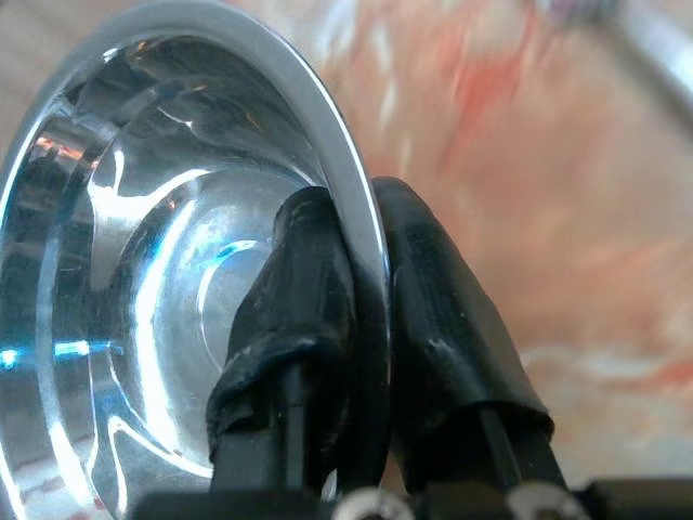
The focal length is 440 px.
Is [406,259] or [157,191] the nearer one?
[406,259]

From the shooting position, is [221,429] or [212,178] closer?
[221,429]

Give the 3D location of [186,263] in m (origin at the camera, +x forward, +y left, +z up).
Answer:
(0.147, 0.053, -0.002)

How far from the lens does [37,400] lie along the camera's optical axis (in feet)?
0.475

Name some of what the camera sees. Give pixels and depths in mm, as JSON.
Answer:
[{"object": "bowl", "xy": [153, 272], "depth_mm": 151}]

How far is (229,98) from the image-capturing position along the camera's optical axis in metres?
0.113

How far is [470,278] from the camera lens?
62mm

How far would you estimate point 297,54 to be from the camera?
73 millimetres

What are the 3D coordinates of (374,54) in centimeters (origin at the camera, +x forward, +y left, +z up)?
(20.3, -1.4, 9.4)

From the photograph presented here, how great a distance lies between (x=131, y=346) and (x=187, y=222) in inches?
1.90

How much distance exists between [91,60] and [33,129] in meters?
0.031

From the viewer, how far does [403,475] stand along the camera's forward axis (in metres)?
0.060

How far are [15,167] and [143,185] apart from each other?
0.034 metres

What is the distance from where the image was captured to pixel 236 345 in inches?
2.42

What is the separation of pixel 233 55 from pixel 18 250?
0.105 metres

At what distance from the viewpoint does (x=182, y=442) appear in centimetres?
14.2

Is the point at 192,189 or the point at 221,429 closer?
the point at 221,429

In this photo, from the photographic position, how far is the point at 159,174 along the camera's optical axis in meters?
0.142
